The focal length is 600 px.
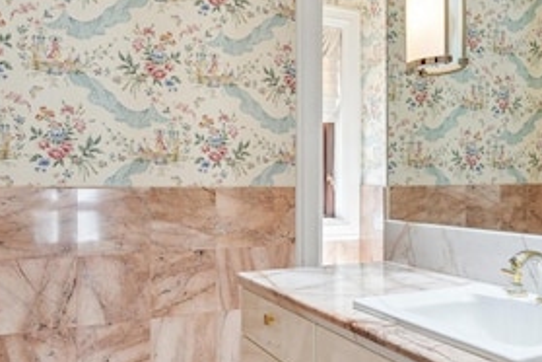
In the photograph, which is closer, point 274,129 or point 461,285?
point 461,285

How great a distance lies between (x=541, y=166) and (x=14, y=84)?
6.34 ft

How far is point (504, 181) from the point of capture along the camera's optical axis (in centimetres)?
179

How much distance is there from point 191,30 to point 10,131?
0.83 metres

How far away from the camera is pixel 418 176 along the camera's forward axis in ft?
7.32

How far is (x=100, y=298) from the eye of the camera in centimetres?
254

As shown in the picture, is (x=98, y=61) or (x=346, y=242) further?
(x=346, y=242)

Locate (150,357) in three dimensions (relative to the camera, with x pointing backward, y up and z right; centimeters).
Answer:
(-261, -75, -49)

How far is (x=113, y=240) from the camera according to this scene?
256cm

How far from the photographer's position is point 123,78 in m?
2.57

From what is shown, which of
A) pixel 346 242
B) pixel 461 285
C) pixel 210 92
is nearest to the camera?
pixel 461 285

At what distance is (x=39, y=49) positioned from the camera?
246 centimetres

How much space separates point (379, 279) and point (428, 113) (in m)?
0.68

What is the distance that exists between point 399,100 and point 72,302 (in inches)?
60.4

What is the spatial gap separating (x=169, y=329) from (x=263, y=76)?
1204 mm

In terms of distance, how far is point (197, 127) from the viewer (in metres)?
2.69

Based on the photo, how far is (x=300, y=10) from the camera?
9.38 feet

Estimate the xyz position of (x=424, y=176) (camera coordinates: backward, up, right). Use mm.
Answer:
(-2198, 18, 587)

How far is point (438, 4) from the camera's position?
2.12m

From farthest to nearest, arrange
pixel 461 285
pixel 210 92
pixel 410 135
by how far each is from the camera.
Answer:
pixel 210 92 → pixel 410 135 → pixel 461 285

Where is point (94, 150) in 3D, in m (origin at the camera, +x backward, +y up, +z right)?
(-2.53, 0.12, -0.69)

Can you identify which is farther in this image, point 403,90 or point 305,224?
point 305,224

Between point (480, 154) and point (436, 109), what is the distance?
30cm
